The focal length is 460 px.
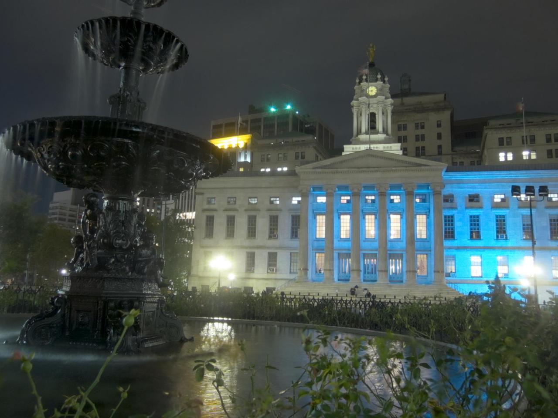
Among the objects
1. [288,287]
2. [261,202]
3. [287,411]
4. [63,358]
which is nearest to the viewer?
[287,411]

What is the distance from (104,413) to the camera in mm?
4965

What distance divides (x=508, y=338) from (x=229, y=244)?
59.0 meters

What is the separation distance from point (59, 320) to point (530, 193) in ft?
99.7

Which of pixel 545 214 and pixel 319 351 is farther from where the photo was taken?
pixel 545 214

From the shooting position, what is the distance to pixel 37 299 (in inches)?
723

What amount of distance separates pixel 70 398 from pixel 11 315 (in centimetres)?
1654

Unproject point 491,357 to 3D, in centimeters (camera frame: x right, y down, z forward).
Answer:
(122, 86, 261)

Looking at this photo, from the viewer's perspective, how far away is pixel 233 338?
11.8 metres

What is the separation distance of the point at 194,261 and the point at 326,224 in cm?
1982

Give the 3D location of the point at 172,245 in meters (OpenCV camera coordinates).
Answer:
(-14.46, 4.94, 61.75)

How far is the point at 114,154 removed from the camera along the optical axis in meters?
9.64

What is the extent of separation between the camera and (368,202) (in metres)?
56.2

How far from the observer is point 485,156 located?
261ft

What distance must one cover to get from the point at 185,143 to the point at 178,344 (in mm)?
4454

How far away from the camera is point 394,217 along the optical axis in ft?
182

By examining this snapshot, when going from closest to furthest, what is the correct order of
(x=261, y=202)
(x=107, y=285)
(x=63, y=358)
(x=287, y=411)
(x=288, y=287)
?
(x=287, y=411), (x=63, y=358), (x=107, y=285), (x=288, y=287), (x=261, y=202)

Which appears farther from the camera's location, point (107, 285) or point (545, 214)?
point (545, 214)

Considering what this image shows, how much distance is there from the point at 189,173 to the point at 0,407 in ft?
21.3

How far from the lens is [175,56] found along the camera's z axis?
1149 centimetres

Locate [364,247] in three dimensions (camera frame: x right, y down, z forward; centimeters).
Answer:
(1030, 466, 5497)

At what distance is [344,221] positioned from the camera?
56688mm
